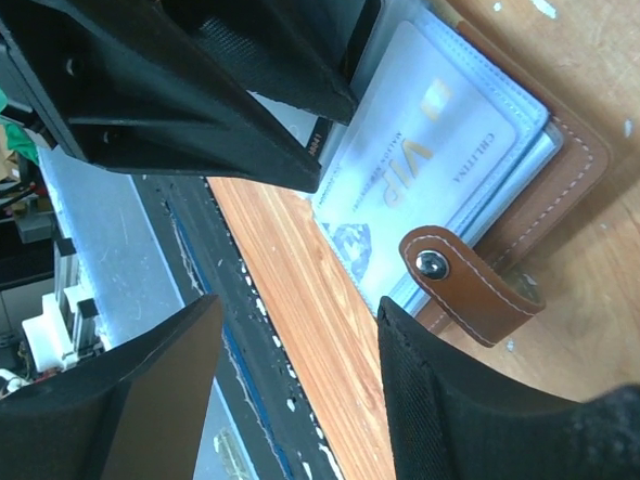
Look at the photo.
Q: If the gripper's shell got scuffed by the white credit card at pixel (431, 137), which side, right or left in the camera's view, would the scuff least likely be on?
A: left
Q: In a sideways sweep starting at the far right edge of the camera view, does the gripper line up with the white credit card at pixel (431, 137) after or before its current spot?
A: before
